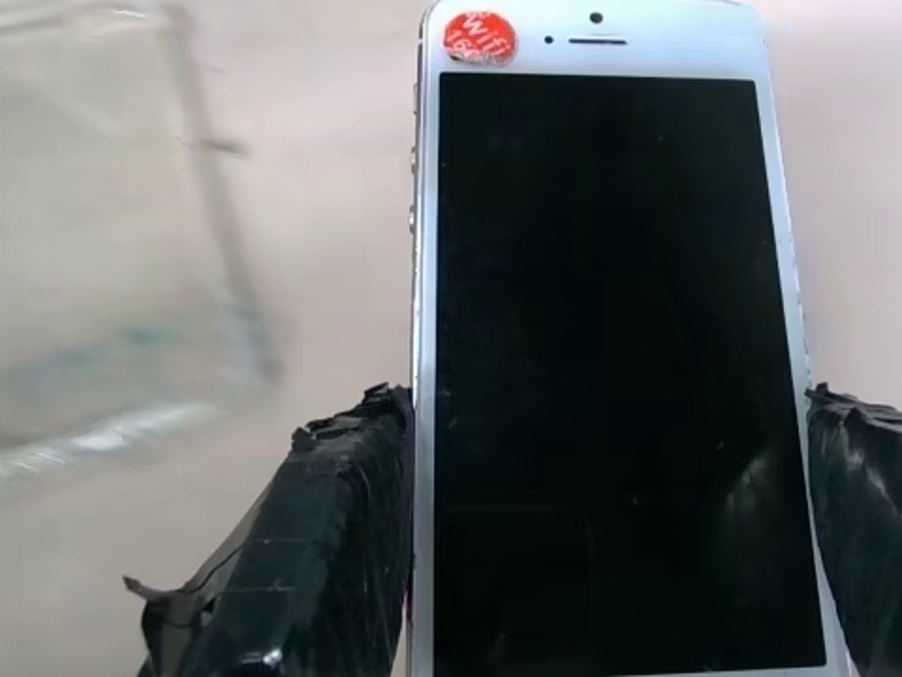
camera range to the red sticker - 5 inches.
